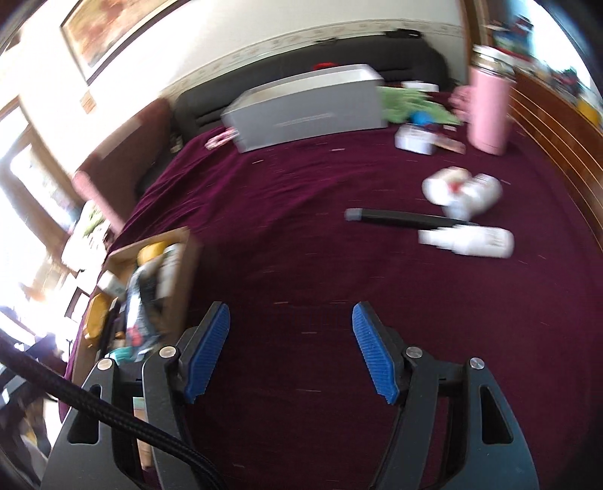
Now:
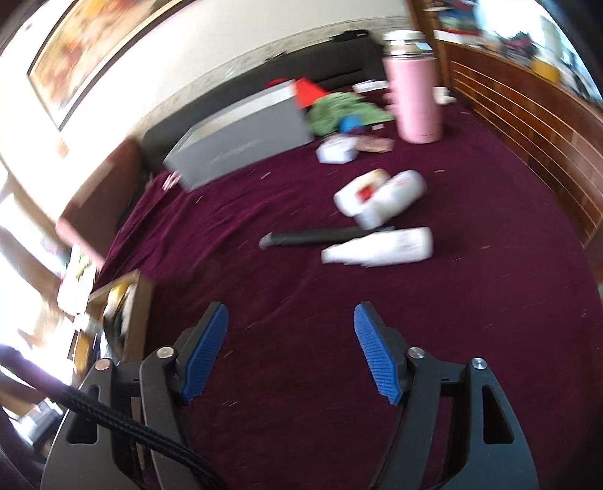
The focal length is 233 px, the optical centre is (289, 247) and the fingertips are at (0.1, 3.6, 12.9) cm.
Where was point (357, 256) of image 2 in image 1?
[451, 242]
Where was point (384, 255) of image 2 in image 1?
[474, 246]
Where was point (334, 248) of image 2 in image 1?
[429, 231]
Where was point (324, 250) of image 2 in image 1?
[420, 231]
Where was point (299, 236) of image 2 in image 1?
[392, 214]
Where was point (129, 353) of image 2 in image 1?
[169, 320]
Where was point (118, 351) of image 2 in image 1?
[154, 315]
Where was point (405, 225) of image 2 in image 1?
[486, 224]
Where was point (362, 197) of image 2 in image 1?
[451, 190]
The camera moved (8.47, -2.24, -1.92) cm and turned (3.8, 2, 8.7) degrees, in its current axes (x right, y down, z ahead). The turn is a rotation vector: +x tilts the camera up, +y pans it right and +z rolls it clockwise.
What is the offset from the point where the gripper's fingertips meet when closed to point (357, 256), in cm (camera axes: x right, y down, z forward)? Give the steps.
In image 1: (451, 242)
Lens distortion: too large to triangulate
Depth ≈ 21.1 cm
Right of the camera = (x - centre x) * depth / focal length = (357 - 289) * 21.1 / 233 = 6.2 cm
Down from the camera = (y - centre y) * depth / focal length = (256 - 247) * 21.1 / 233 = 0.8 cm
From the fingertips = (right, down, depth) - fingertips = (6.2, 0.8, 21.1) - (0.1, 3.6, 12.9) = (6.1, -2.8, 8.2) cm
If I closed now, would that point be between the fingertips? no
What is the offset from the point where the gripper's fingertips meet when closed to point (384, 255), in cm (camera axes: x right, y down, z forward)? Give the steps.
In image 1: (474, 246)
Lens distortion: too large to triangulate
Depth ≈ 19.2 cm
Right of the camera ≈ 8.3 cm
Down from the camera ≈ 0.7 cm
From the fingertips = (right, down, depth) - fingertips = (8.3, 0.7, 19.2) - (0.1, 3.6, 12.9) = (8.2, -2.9, 6.3) cm
If I closed now, would that point be between the fingertips? no
